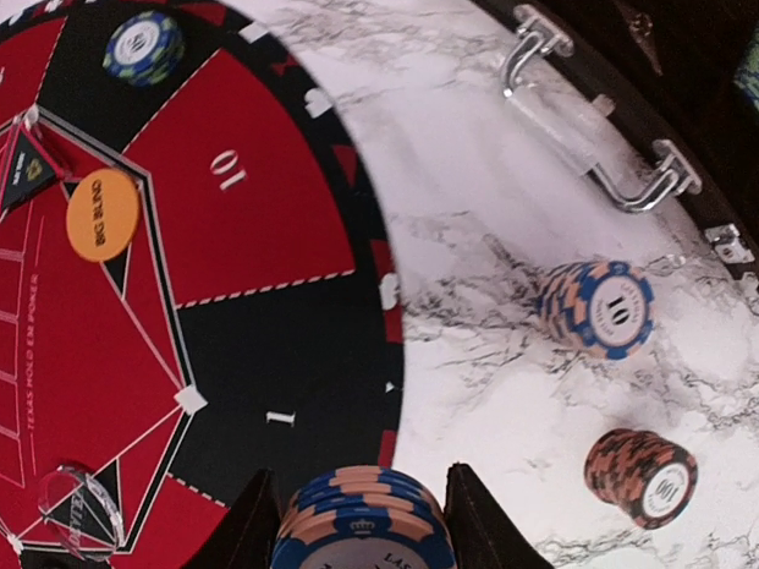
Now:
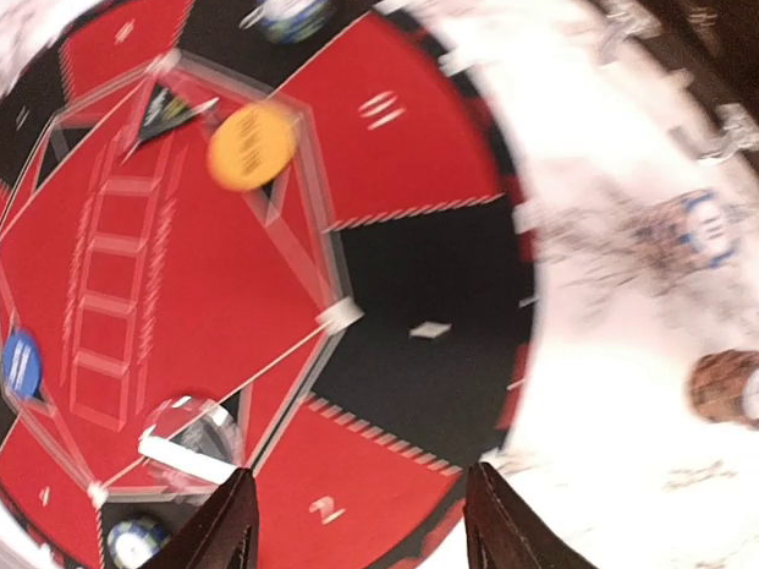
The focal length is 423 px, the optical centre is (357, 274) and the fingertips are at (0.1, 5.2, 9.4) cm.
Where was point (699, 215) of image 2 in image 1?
[599, 294]
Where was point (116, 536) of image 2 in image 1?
out of view
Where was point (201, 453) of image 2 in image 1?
[86, 519]
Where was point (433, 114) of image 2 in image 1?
[291, 168]
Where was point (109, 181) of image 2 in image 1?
out of view
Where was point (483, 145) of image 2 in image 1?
[348, 204]
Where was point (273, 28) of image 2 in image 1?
[121, 75]
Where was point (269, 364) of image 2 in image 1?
[131, 443]
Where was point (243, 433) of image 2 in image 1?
[120, 504]
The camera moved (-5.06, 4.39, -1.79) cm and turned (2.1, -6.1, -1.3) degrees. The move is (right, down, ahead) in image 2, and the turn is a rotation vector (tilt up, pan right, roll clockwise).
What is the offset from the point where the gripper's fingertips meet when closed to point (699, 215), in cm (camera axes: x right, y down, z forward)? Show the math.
Match in image 1: (599, 294)
Lens distortion: too large to triangulate
Depth by eye: about 16.9 cm
Right of the camera: about 17.8 cm
Down from the camera: about -3.1 cm
From the fingertips = (right, down, depth) - fingertips = (17.8, -3.1, 16.9) - (0.1, 5.2, 9.4) = (17.7, -8.3, 7.5) cm
Between the fingers? no
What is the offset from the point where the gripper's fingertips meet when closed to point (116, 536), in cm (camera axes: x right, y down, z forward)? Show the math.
Match in image 1: out of view, so can't triangulate
Depth by eye: about 19.7 cm
Right of the camera: about -14.9 cm
Down from the camera: about 16.2 cm
From the fingertips = (right, down, depth) - fingertips = (-14.9, 16.2, 19.7) - (0.1, 5.2, 9.4) = (-15.0, 11.0, 10.3) cm
Between the fingers? no
